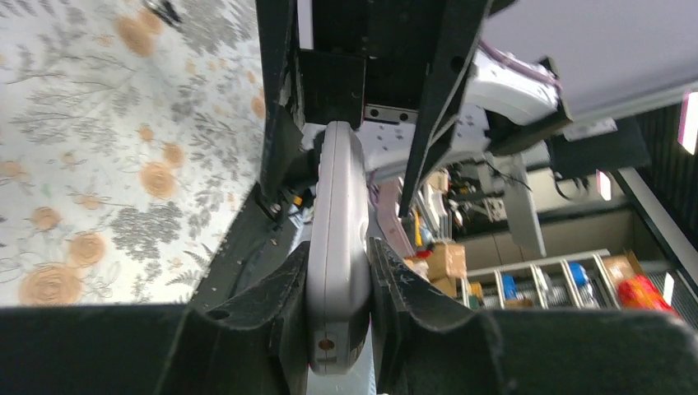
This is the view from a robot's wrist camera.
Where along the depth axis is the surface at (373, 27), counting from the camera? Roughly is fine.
The camera is 20 cm from the surface at (373, 27).

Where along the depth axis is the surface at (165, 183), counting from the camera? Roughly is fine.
The camera is 39 cm from the surface at (165, 183).

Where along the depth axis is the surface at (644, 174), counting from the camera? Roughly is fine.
The camera is 411 cm from the surface at (644, 174).

